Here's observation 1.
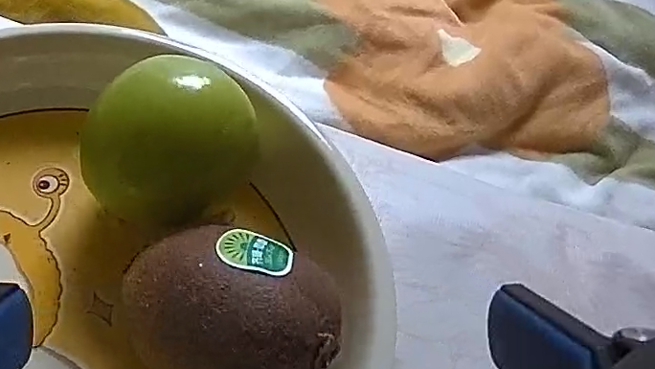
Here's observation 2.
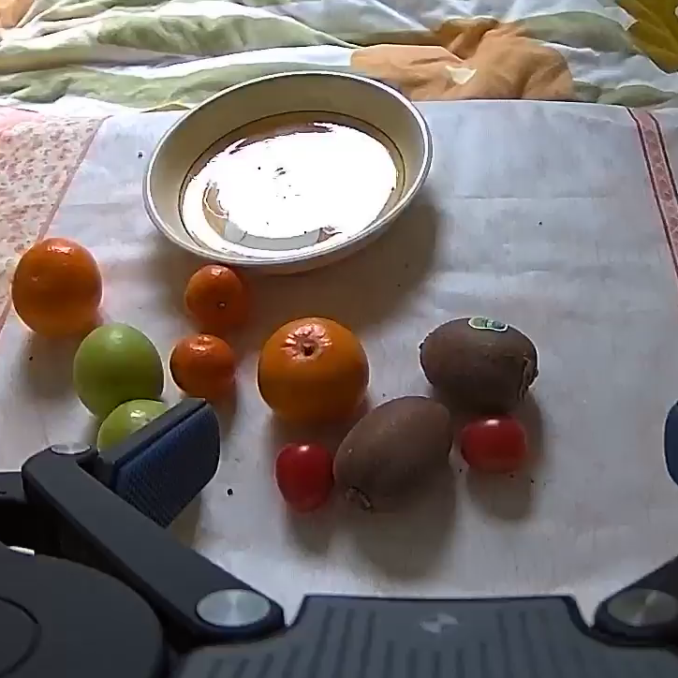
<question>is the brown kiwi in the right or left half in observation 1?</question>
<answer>Left</answer>
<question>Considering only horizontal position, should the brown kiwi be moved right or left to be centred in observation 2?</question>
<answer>Left</answer>
